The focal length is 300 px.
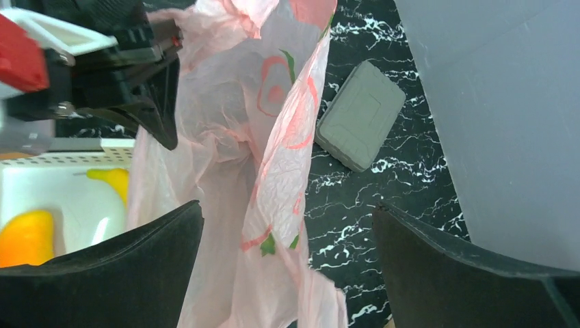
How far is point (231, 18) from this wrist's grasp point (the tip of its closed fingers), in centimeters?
13.5

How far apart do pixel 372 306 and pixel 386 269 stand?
471mm

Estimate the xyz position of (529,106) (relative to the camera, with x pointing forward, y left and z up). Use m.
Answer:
(0.491, -0.400, 0.102)

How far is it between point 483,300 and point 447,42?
2.214 ft

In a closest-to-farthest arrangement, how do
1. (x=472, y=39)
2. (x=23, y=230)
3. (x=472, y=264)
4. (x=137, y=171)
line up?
(x=472, y=264), (x=137, y=171), (x=23, y=230), (x=472, y=39)

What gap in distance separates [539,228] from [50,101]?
677 millimetres

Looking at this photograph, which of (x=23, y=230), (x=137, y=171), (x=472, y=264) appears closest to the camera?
(x=472, y=264)

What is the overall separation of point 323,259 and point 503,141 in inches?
15.55

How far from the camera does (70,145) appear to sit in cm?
36.1

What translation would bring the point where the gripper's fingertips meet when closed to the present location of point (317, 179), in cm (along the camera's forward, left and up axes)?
(39.9, -5.7, -0.5)

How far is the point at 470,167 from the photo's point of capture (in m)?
0.615

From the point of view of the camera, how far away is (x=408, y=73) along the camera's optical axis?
67.6 cm

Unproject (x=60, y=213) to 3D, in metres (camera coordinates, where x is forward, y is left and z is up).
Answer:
(0.403, 0.316, -0.064)

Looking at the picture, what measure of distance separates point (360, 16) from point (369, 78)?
18.7 cm

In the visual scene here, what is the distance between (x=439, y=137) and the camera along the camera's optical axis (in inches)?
26.40

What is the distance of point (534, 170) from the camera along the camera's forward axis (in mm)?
503

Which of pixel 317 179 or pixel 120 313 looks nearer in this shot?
pixel 120 313

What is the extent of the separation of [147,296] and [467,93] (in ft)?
2.176

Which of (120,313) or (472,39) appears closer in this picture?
(120,313)

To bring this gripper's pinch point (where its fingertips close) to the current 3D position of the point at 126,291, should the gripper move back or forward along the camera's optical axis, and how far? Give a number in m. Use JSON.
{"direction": "back", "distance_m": 0.070}

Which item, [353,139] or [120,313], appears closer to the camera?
[120,313]

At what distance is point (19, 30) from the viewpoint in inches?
3.85

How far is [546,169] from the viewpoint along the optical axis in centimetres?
48.7

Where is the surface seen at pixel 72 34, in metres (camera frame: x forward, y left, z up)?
(0.133, 0.098, 0.060)

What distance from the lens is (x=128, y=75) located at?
0.504 feet

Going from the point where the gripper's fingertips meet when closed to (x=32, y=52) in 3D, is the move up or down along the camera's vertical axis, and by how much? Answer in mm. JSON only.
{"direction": "up", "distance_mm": 56}

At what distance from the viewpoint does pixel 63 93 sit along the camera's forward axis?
0.372 feet
